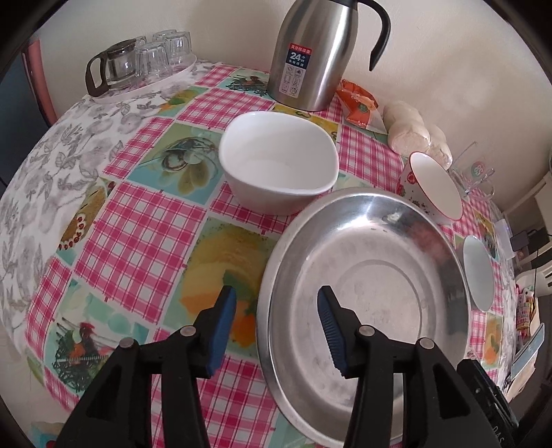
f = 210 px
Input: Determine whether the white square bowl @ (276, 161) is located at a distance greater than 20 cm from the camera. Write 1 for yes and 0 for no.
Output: 1
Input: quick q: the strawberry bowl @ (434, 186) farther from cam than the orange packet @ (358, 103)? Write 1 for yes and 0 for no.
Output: 0
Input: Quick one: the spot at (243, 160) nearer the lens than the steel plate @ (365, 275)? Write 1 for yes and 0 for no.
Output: 0
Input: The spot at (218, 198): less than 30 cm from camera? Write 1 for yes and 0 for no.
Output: 1
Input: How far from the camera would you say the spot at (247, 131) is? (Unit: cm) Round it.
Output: 20 cm
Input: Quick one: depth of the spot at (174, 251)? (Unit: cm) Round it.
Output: 18 cm
